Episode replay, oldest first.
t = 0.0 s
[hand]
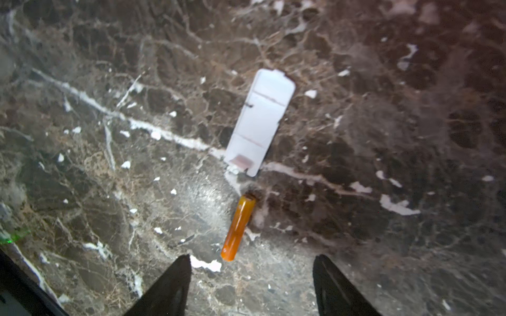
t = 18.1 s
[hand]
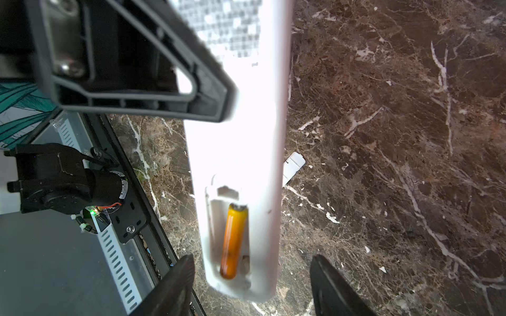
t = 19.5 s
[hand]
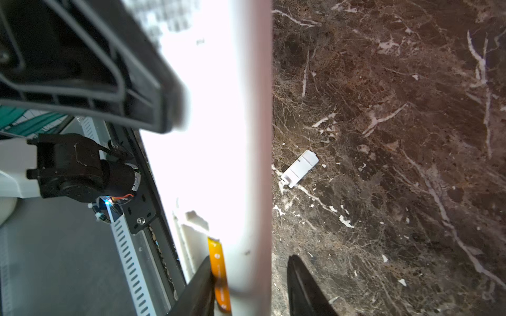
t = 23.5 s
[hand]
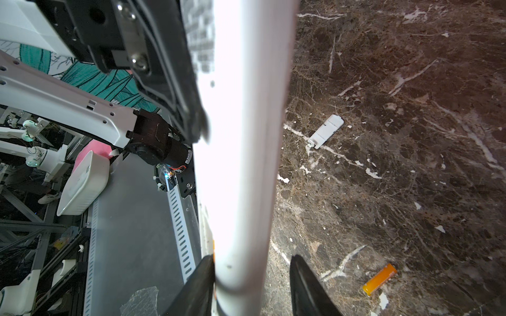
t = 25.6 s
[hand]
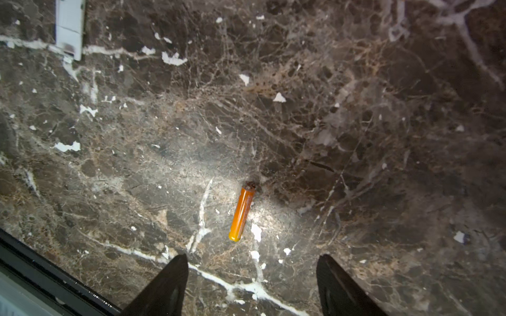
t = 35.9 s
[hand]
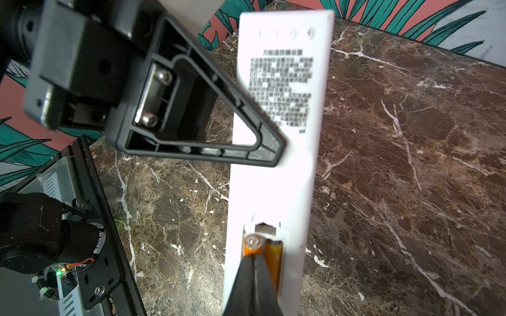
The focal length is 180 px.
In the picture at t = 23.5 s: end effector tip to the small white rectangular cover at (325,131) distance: 26.4 centimeters
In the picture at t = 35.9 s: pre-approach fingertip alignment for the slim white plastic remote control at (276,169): 1.5 centimeters right; 4.2 centimeters up
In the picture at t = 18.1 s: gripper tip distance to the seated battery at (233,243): 1.3 centimeters
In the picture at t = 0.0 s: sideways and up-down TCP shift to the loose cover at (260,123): 0.8 centimeters right; 5.8 centimeters up
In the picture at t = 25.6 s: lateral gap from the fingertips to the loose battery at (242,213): 0.5 centimeters left
